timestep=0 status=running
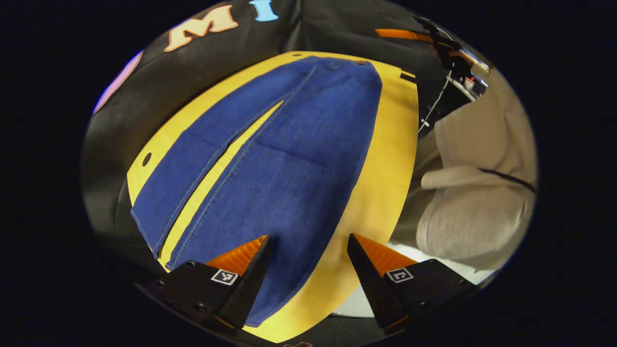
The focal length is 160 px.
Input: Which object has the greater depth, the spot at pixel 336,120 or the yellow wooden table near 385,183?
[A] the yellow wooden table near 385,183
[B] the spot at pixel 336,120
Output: [B] the spot at pixel 336,120
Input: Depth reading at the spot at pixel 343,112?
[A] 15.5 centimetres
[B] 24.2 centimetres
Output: [B] 24.2 centimetres
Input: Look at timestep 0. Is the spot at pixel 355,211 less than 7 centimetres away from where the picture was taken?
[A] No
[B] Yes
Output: [A] No
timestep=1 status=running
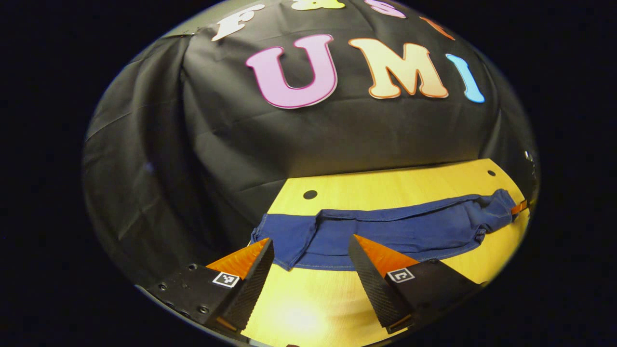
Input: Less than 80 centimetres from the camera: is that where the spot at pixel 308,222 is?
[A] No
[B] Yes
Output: [B] Yes
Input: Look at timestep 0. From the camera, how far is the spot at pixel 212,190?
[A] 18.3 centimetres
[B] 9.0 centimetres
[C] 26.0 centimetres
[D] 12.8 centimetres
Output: [A] 18.3 centimetres
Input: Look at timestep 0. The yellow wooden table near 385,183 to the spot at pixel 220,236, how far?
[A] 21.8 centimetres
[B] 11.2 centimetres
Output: [A] 21.8 centimetres
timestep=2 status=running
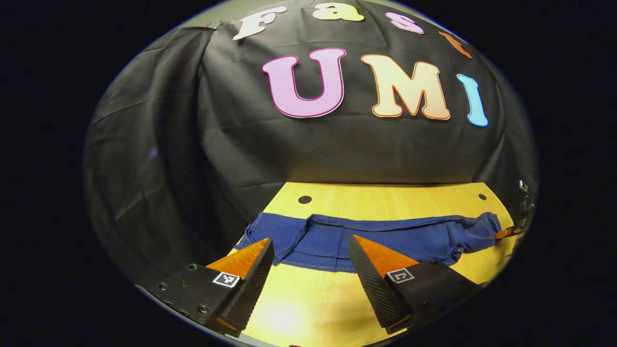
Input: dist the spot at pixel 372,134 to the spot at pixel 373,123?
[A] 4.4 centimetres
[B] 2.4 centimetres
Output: [A] 4.4 centimetres
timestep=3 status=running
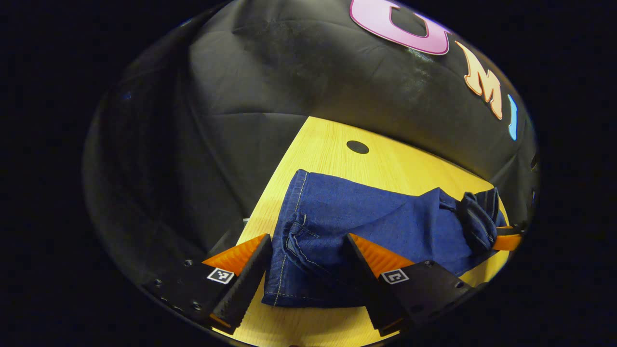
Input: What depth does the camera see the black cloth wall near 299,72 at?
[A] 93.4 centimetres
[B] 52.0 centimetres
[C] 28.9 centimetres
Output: [C] 28.9 centimetres
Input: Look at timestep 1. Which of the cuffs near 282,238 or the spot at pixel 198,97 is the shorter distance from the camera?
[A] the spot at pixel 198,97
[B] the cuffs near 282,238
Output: [B] the cuffs near 282,238
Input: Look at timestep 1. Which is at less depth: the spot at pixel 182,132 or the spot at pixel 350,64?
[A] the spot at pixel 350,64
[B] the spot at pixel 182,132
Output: [A] the spot at pixel 350,64
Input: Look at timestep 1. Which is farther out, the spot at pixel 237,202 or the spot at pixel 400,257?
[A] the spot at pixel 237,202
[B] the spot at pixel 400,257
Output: [A] the spot at pixel 237,202
